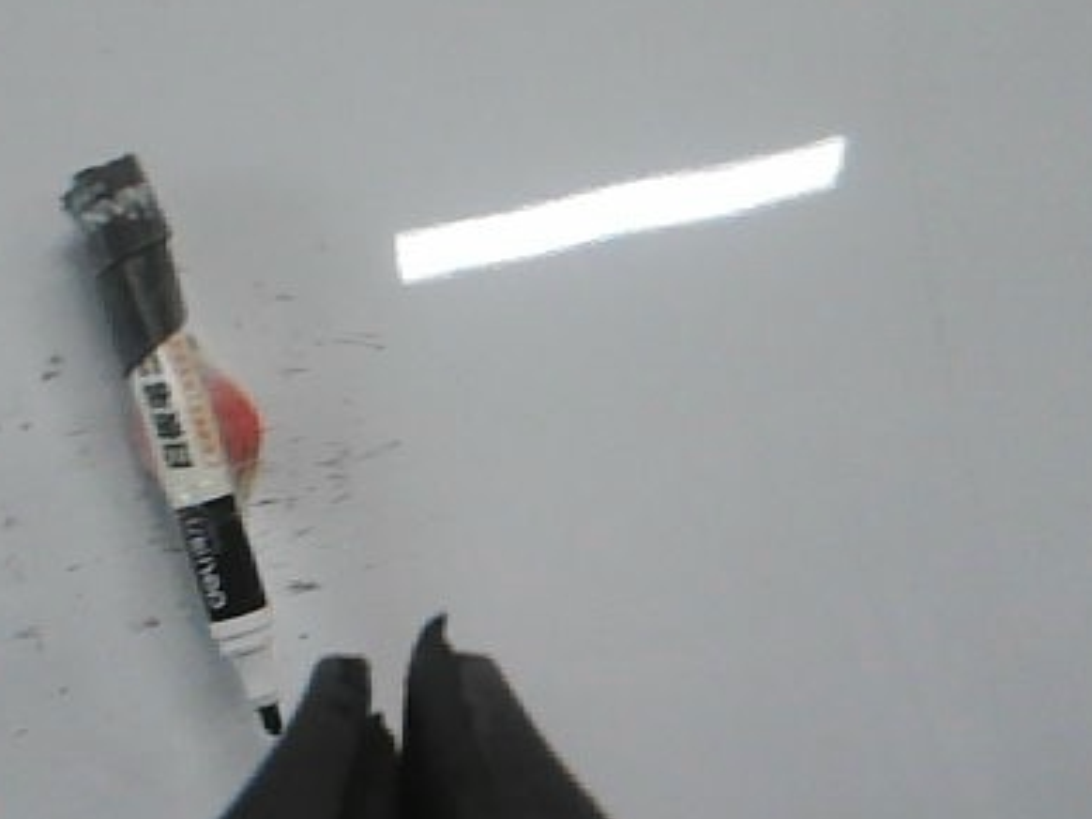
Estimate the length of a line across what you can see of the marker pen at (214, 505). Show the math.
Physical size ≈ 12.7 cm
Endpoints: (99, 168), (278, 689)
Apparent size = √((278 − 99)² + (689 − 168)²) = 551 px
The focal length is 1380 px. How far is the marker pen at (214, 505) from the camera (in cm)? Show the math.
Distance from the camera = focal length × physical size ÷ apparent size = 1380 × 12.7 ÷ 551 = 31.8 cm
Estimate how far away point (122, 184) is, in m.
0.310
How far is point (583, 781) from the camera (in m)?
0.354
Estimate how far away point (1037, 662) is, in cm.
35.9
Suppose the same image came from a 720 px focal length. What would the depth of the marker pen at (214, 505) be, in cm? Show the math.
Distance from the camera = focal length × physical size ÷ apparent size = 720 × 12.7 ÷ 551 = 16.6 cm
